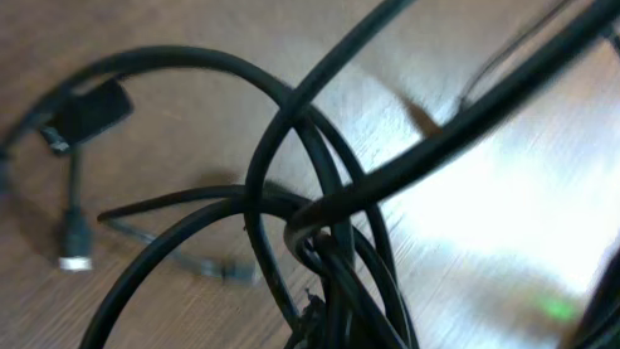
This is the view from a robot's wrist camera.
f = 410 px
Q1. Relative to pixel x=50, y=229, how far back does pixel x=248, y=96 sit (cm)?
A1. 3.6

Q2. Which is the more faraway one, pixel x=465, y=232 or pixel x=304, y=40?
A2. pixel x=465, y=232

Q3. How far does the camera sit from pixel x=189, y=111 (cm)?
A3. 18.8

Q4. Next, the distance between pixel x=189, y=111 and pixel x=151, y=8. I need it in cm.
A4. 4.5

Q5. How far from the camera would you say pixel x=396, y=251 is (cm)?
A5. 26.3

Q6. More than 30 cm between the camera and pixel x=151, y=8? (Y/N)
A6. N

Q7. How much distance lies between pixel x=304, y=40 and pixel x=465, y=232, point to point (cm)?
A7. 18.6

Q8. Next, the distance between pixel x=396, y=251 and pixel x=50, y=229. I need it in cm.
A8. 18.7

